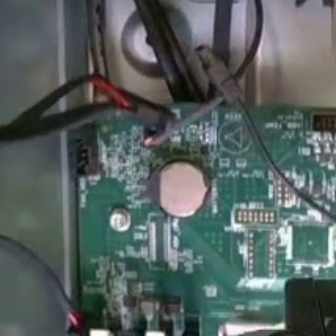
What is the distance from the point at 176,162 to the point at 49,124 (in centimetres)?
7.4

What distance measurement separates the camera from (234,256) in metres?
0.238

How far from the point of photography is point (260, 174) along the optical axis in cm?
23.0

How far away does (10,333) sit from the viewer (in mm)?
204

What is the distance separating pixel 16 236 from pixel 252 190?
84 mm

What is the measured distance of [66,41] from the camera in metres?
0.233

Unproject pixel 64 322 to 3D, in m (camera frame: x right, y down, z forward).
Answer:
(-0.038, 0.059, 0.248)

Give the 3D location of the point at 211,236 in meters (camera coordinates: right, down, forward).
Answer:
(0.017, 0.026, 0.239)

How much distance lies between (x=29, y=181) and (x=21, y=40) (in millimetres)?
46

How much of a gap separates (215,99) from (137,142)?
0.161ft

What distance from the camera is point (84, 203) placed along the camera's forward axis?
24.8 centimetres

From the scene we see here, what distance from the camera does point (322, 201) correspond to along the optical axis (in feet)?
0.744

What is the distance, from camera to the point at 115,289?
0.825ft

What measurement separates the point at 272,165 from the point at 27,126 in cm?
9.9

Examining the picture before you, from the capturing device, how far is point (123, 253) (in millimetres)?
248

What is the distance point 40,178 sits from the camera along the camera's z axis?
219 millimetres

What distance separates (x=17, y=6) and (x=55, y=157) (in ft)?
0.185

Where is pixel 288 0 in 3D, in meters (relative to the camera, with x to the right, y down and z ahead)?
(0.046, -0.064, 0.230)
